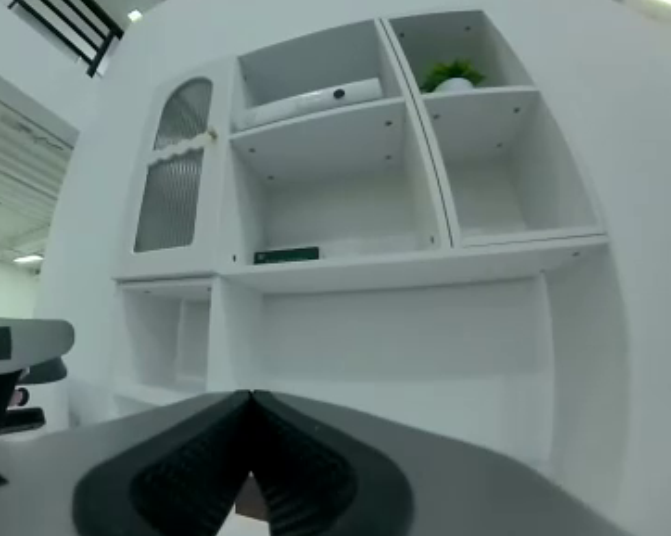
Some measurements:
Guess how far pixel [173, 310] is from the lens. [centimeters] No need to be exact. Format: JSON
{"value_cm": 68}
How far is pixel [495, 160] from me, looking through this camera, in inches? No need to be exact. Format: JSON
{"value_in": 28}
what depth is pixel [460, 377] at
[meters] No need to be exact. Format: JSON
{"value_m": 0.60}
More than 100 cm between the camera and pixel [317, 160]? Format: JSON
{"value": false}
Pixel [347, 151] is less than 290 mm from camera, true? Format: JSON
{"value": false}
